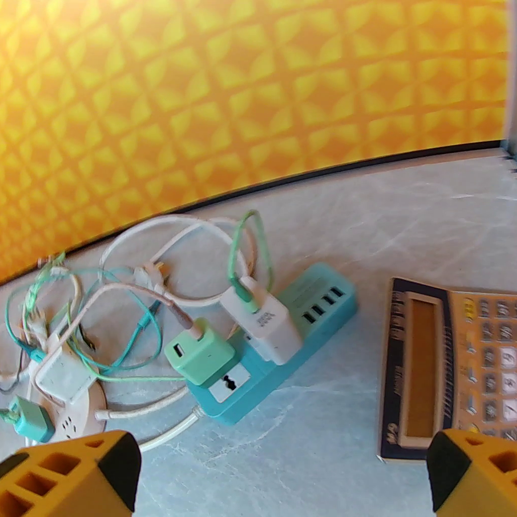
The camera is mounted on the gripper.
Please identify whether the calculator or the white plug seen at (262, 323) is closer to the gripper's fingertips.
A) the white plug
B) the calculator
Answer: A
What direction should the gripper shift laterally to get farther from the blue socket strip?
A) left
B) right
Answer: A
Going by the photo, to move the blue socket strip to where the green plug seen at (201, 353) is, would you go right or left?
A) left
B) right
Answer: A
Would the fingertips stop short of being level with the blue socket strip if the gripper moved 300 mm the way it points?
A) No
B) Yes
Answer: A
